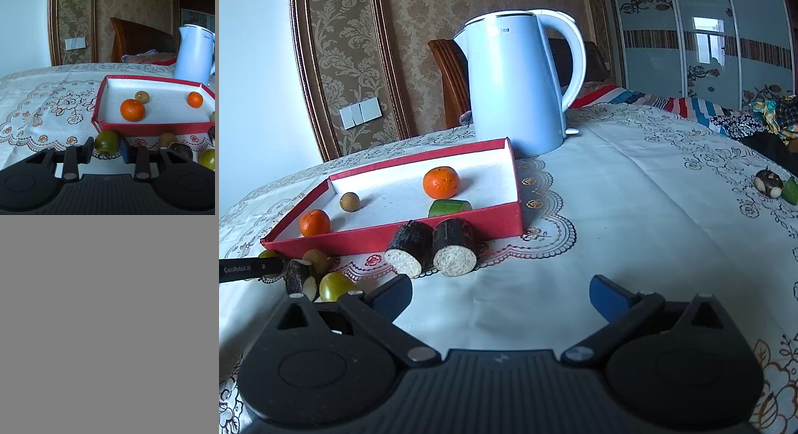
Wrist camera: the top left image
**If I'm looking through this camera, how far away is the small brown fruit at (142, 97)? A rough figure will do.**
About 26 centimetres

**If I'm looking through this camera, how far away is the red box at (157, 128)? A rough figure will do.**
About 17 centimetres

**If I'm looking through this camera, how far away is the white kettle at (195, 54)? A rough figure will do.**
About 31 centimetres

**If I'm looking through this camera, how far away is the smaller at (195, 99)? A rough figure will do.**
About 24 centimetres

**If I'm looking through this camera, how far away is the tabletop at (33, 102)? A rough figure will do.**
About 28 centimetres

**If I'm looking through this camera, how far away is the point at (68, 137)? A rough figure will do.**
About 19 centimetres

